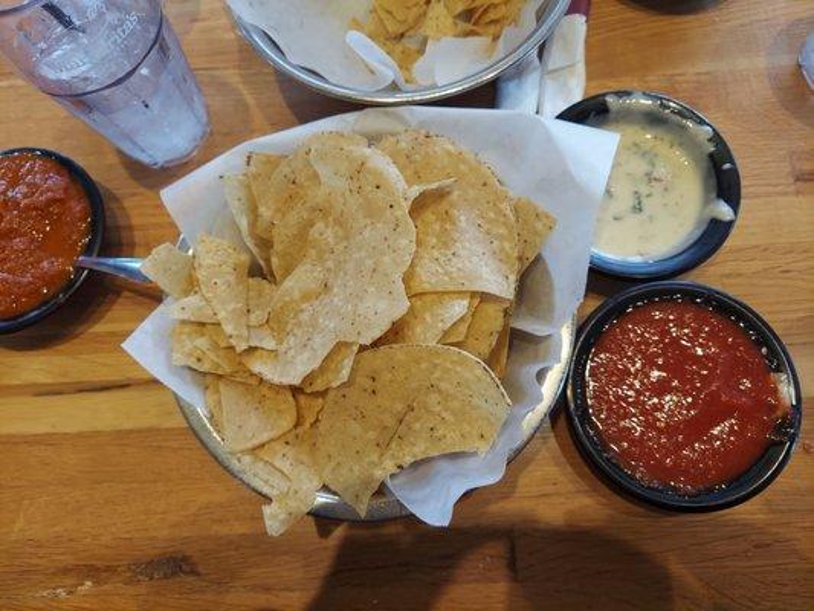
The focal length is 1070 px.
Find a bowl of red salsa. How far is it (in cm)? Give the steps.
Location: (684, 397)
Edges: (587, 321), (779, 471)
Size in pixels = √((779 - 587)² + (471 - 321)²) = 244 px
Actual size ≈ 12.1 cm
Depth = focal length × actual size / size in pixels = 1070 × 12.1 / 244 = 53.1 cm
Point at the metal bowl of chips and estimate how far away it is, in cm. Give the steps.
Location: (381, 497)
Edges: (231, 472), (555, 402)
Size in pixels = √((555 - 231)² + (472 - 402)²) = 331 px
Actual size ≈ 15.9 cm
Depth = focal length × actual size / size in pixels = 1070 × 15.9 / 331 = 51.4 cm
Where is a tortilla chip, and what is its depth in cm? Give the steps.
Location: (342, 265)
Edges: (293, 384), (385, 158)
Size in pixels = √((385 - 293)² + (384 - 158)²) = 244 px
Actual size ≈ 11.3 cm
Depth = focal length × actual size / size in pixels = 1070 × 11.3 / 244 = 49.6 cm
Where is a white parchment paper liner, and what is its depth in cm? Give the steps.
Location: (541, 300)
Edges: (124, 345), (591, 226)
Size in pixels = √((591 - 124)² + (345 - 226)²) = 482 px
Actual size ≈ 23.7 cm
Depth = focal length × actual size / size in pixels = 1070 × 23.7 / 482 = 52.6 cm
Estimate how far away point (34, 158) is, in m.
0.58
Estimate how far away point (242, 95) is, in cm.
62.8
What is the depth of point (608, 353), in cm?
53.7
